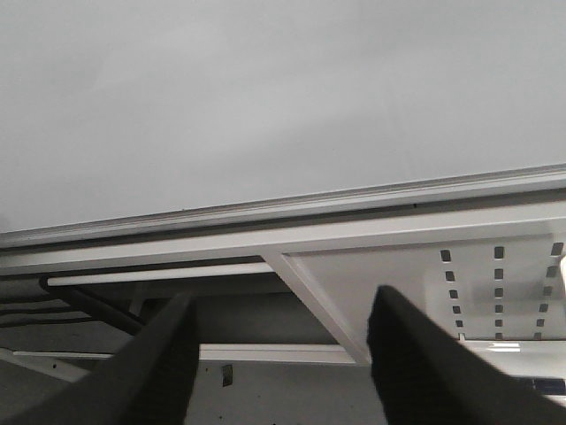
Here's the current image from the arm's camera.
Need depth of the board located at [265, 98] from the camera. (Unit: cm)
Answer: Approx. 23.2 cm.
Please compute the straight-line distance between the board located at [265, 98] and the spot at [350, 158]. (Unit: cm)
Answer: Approx. 6.6 cm.
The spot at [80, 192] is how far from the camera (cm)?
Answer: Approx. 33.0 cm.
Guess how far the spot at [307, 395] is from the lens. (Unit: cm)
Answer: Approx. 107.2 cm.
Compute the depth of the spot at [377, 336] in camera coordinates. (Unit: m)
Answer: Approx. 0.107 m.
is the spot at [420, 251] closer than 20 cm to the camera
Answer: No.
